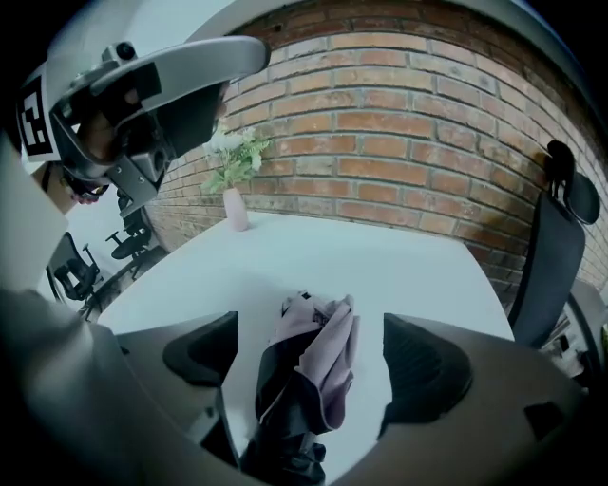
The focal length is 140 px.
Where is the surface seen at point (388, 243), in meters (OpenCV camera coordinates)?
(0.199, 0.001, 0.319)

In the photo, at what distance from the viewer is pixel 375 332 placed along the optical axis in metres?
0.16

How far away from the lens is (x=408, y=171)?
0.928ft

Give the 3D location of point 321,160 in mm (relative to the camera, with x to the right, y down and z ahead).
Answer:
(42, -221, 353)

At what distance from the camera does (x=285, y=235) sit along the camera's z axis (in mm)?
369

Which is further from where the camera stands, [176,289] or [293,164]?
[293,164]

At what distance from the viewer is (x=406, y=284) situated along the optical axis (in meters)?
0.22

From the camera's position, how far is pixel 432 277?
0.22 meters

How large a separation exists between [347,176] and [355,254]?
0.21m

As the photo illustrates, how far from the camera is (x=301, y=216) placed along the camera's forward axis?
1.501 feet

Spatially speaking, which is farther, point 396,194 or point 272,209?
point 272,209

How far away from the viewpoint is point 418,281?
22.1cm

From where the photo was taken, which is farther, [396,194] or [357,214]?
[357,214]

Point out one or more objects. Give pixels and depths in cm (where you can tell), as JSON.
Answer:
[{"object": "brick wall", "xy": [380, 142], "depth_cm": 27.6}, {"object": "black office chair", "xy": [556, 248]}, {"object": "white table", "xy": [380, 255], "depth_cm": 28.6}, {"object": "folded umbrella", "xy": [327, 365]}]

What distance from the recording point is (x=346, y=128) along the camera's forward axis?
0.938 feet

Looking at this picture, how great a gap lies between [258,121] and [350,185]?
0.34 m

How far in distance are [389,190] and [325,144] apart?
0.20 m

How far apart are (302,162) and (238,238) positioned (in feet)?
0.90
